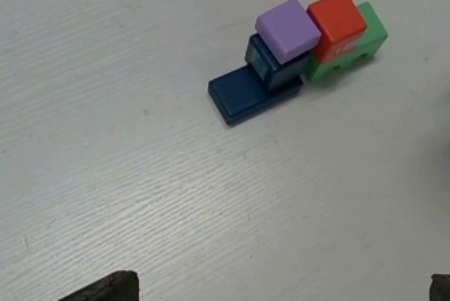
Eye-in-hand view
Which is further into the scene, the purple block at (287, 30) or the green block at (373, 36)? Tell me briefly.
Answer:
That would be the green block.
Give me the width of the purple block at (287, 30), please. Use cm. Tell me briefly.
Answer:
I'd estimate 3.2 cm.
How far are the purple block at (287, 30) and the green block at (373, 36) from each other? Use cm. Tell me briefly.
Answer:
I get 7.7 cm.
From the camera, how far is the blue block at (239, 96)? Use cm. Tell me briefly.
Answer:
It's about 35.3 cm away.
Estimate how far from the lens the red block at (334, 14) is. Use cm. Tell me briefly.
Answer:
The red block at (334, 14) sits about 33.1 cm away.
